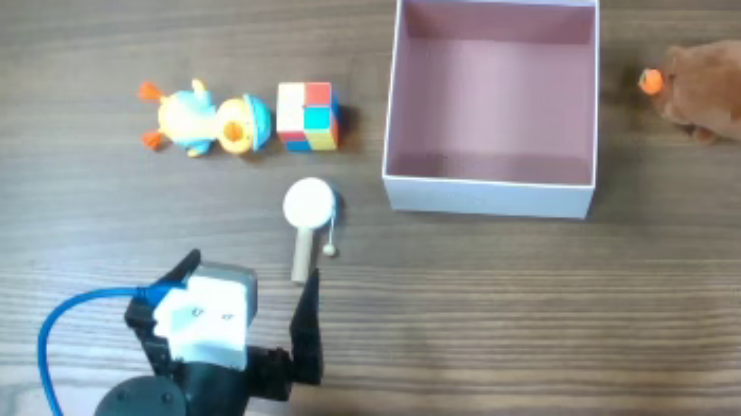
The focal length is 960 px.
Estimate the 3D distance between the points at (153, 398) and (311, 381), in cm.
17.0
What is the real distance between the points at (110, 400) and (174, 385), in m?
0.038
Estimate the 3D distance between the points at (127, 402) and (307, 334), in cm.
14.6
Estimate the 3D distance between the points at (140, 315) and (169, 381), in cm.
12.0
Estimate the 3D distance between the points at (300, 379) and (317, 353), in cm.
4.3
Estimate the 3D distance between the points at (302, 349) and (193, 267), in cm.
12.6
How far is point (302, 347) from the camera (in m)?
0.723
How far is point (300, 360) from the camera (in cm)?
72.7
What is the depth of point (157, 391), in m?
0.600
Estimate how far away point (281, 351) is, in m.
0.699
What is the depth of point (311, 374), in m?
0.744
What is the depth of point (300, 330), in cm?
70.7
